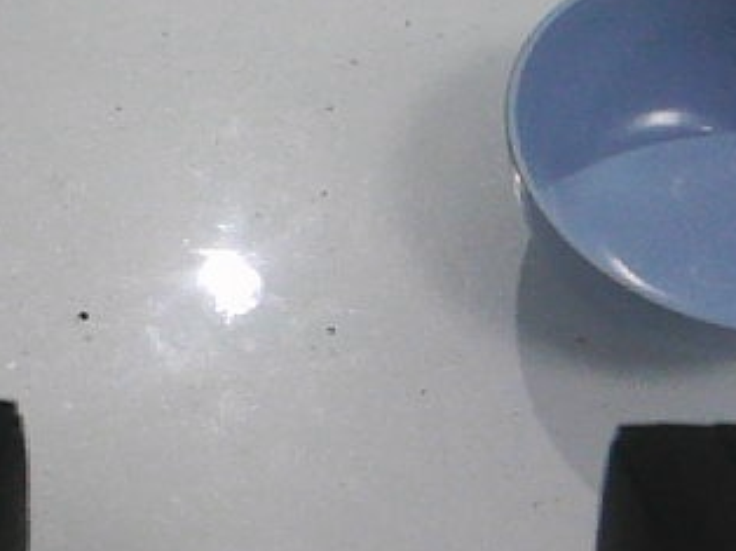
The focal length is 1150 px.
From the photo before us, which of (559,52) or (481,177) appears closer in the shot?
(559,52)

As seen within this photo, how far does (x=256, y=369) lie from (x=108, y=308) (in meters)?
0.052

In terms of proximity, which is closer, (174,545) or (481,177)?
(174,545)

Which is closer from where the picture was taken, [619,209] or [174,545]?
[174,545]

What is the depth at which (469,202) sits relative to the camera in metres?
0.389

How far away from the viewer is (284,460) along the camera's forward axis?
0.340 m

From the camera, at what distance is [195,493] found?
33.4cm

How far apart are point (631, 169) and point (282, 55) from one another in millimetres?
132

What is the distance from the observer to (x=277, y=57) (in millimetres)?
418

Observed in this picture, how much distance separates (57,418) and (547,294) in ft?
0.516

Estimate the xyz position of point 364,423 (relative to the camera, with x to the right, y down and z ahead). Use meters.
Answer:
(-0.001, 0.044, 0.346)

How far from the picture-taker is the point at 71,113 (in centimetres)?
40.2

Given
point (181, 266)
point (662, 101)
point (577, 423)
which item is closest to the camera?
point (577, 423)

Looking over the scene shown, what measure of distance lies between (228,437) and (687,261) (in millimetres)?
159

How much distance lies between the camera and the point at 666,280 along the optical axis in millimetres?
375

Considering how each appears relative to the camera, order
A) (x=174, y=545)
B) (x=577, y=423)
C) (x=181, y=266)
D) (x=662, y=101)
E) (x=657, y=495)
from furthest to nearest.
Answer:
(x=662, y=101) > (x=181, y=266) > (x=577, y=423) > (x=174, y=545) > (x=657, y=495)

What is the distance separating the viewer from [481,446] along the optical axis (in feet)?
1.129

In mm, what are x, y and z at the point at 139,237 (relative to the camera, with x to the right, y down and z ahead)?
(-75, -12, 376)

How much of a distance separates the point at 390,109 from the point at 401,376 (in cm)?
10.5

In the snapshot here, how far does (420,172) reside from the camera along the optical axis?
394mm

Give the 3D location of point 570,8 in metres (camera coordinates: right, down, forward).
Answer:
(0.063, -0.084, 0.359)

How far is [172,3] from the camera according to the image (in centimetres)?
43.1

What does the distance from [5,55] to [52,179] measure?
0.061 meters
